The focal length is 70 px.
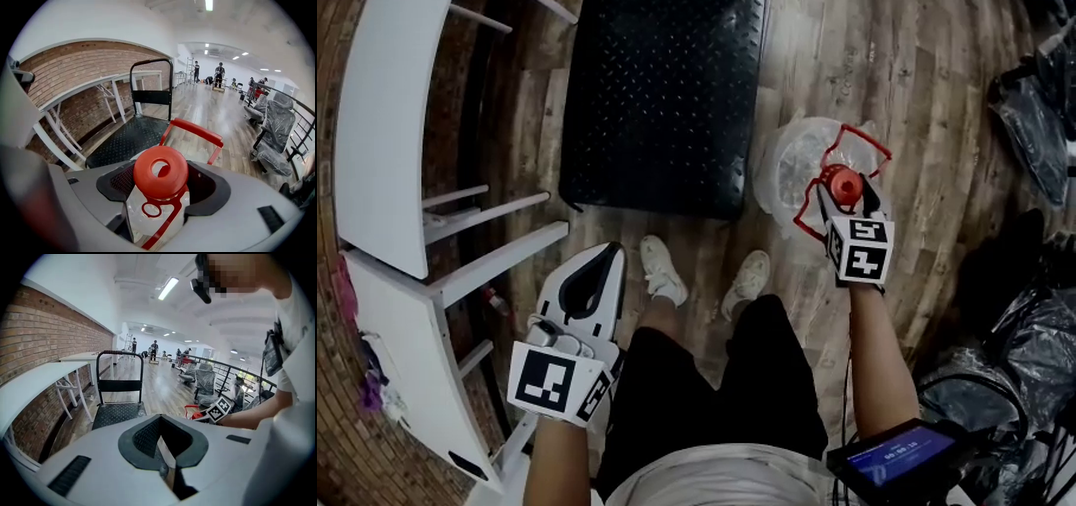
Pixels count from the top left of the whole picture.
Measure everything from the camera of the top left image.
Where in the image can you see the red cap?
(161,171)

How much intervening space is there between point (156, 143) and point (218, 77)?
4.58m

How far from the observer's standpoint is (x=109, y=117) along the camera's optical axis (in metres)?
1.21

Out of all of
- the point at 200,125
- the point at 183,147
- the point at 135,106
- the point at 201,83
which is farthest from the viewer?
the point at 201,83

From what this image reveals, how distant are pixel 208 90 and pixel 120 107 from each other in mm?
4045

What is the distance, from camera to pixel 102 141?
0.90 m

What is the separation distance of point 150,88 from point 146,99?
5.099 ft

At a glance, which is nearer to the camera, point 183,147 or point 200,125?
point 183,147

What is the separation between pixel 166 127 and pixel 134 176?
73.8cm

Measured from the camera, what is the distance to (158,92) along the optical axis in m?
0.69

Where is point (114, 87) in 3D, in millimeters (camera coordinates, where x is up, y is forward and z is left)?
(452, 737, 545)

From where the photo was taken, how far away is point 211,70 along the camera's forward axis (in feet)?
12.91

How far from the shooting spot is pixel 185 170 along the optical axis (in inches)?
2.72

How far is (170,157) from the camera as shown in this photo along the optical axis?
80 mm

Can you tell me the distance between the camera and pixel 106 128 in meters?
1.14

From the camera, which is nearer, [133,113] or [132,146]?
[132,146]

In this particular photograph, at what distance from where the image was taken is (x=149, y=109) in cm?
156.8

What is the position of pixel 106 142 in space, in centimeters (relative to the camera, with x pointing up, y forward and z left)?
(-17.4, 65.7, 55.7)
